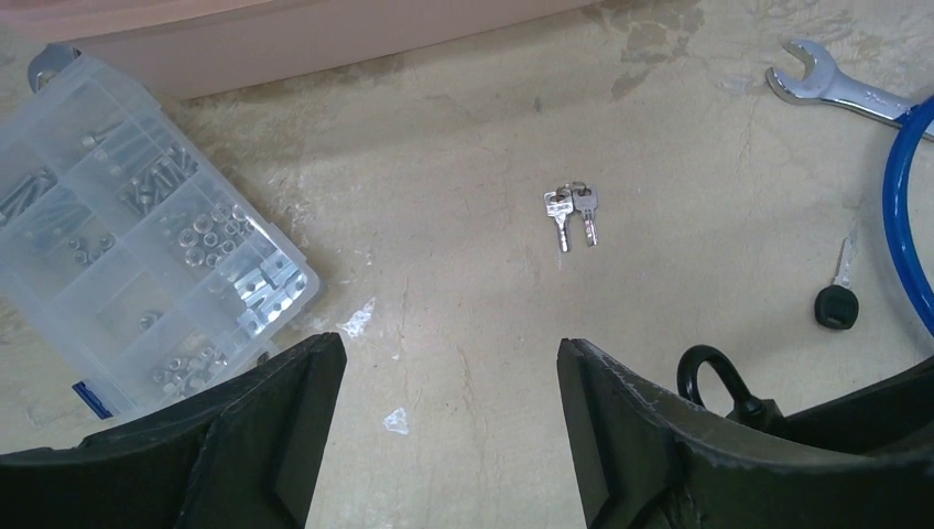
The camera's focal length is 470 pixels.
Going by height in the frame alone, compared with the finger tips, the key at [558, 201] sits higher.
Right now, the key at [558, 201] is 196 millimeters from the gripper tips.
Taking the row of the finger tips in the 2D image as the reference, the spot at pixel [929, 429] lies below it.
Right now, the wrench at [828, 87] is 343 millimeters from the gripper tips.
